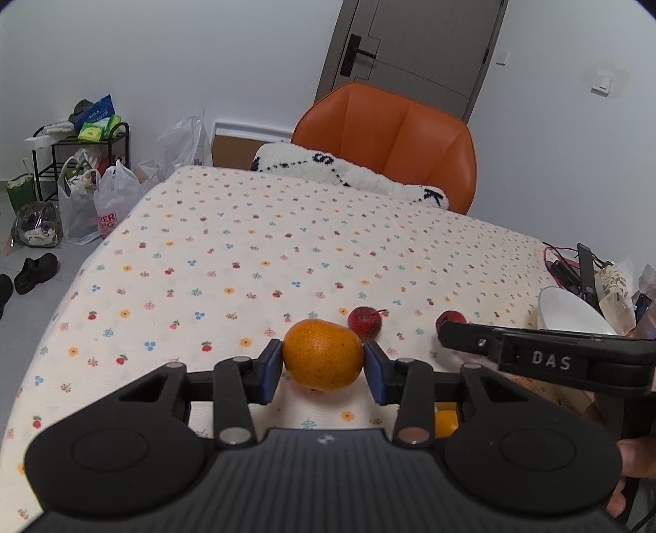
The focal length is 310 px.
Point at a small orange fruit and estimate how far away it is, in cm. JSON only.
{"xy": [322, 354], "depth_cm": 13.5}
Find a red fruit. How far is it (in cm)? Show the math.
Position in the image: (365, 322)
Endpoints: (347, 320), (381, 326)
Apparent size = sqrt((381 - 347)**2 + (326 - 320)**2) = 35 px
Actual size ~ 2.5 cm
Distance from the camera = focal length * actual size / apparent size = 310 * 2.5 / 35 = 22.1 cm
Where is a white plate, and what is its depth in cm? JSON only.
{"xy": [561, 310], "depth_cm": 29.1}
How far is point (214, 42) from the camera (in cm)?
111.6
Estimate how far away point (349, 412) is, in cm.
17.0
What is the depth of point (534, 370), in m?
0.109
